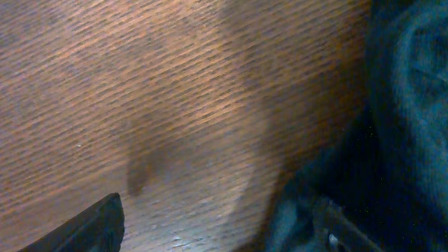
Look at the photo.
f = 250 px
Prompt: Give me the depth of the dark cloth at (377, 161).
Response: About 3.6 in.

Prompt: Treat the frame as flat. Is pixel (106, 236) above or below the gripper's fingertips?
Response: In the frame, pixel (106, 236) is below the gripper's fingertips.

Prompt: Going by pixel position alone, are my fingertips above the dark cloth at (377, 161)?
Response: No.

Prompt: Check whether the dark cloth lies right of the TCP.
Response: yes

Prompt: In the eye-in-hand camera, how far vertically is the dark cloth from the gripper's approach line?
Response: 0.7 in up in the wrist view.

